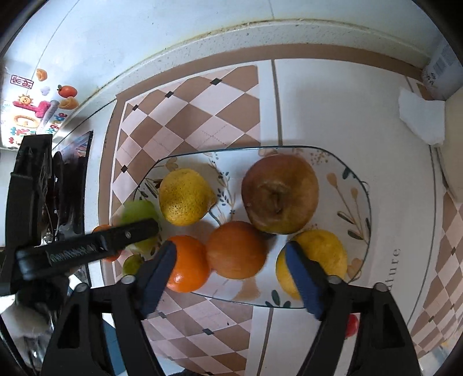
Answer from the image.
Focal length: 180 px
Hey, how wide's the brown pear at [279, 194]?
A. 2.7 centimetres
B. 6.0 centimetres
B
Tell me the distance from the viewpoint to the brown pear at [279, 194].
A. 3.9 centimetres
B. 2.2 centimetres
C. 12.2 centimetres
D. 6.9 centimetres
C
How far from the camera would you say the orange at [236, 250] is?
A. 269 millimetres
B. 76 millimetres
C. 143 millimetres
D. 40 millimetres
C
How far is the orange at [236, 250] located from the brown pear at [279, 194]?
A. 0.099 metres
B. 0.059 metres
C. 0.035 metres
B
